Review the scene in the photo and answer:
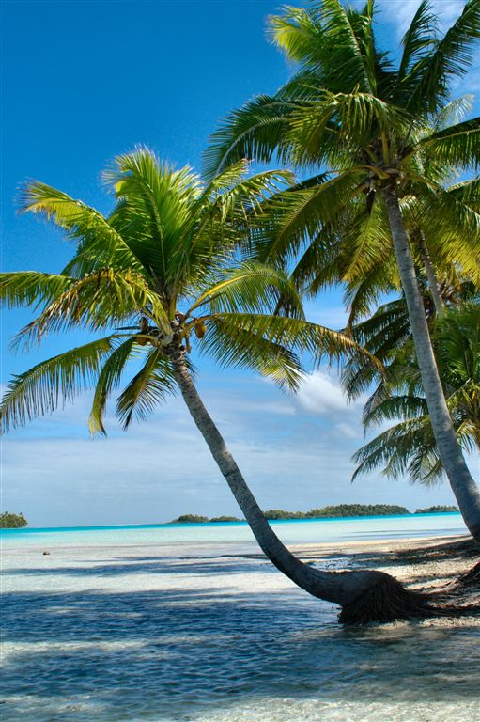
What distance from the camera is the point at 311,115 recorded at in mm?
9805

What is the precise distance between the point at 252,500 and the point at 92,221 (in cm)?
447

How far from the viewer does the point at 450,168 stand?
15656 mm

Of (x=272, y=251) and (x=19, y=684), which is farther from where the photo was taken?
(x=272, y=251)

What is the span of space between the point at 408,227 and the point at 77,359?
8018mm

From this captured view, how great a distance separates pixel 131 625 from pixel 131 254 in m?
5.70

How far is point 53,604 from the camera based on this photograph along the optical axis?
12.9 meters

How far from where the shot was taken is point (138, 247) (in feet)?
31.6

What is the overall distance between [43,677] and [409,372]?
12.6 metres

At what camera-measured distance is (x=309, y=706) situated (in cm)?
538

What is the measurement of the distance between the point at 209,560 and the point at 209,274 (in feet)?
48.6

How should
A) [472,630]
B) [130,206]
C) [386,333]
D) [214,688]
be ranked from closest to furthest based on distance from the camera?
[214,688] < [472,630] < [130,206] < [386,333]

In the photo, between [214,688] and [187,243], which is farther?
[187,243]

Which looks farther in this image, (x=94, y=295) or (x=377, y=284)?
(x=377, y=284)

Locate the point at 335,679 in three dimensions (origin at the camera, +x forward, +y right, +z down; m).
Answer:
(6.15, 0.92, 3.04)

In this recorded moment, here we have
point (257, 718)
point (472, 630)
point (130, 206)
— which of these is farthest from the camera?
point (130, 206)

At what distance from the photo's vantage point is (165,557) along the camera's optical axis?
84.6 ft

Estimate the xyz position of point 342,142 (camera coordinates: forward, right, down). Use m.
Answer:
(11.05, 1.76, -3.76)

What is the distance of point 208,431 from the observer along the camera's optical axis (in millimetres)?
9320

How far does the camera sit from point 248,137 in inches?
452

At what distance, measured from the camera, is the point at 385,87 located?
1153 cm

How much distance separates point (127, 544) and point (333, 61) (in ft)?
113

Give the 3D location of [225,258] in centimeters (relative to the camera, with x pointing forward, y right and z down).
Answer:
(1002, -22, -159)
